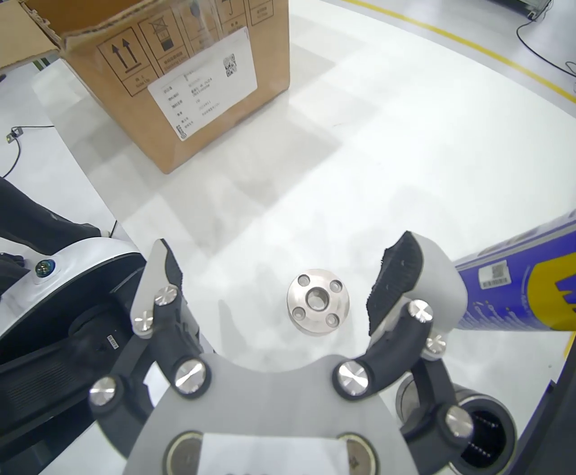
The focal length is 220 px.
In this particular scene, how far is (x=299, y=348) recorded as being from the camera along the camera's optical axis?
0.661 feet

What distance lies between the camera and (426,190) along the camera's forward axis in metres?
0.25

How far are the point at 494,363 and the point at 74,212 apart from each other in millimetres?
1502

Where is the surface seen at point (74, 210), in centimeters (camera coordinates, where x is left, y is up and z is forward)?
(100.6, 11.6, 105.1)

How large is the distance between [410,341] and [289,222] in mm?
191

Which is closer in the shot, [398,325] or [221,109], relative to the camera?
[398,325]

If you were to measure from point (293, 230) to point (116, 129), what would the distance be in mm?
335

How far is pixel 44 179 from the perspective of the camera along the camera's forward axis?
3.796 feet

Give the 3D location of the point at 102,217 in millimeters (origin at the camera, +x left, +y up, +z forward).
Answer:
(833, 74, 1025)

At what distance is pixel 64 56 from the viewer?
0.14 metres

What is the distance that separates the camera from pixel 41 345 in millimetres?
492

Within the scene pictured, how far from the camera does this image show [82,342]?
0.52 metres

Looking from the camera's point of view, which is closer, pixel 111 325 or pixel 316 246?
pixel 316 246

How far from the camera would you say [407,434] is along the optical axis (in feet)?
0.20

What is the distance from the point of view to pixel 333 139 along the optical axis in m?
0.29

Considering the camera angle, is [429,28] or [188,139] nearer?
[188,139]

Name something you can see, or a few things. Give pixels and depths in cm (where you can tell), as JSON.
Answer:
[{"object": "spray can", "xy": [517, 292]}, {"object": "round metal flange", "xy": [318, 301], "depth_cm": 20.5}, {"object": "dark hollow cylinder", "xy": [476, 422]}]

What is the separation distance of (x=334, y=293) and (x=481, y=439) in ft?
0.46
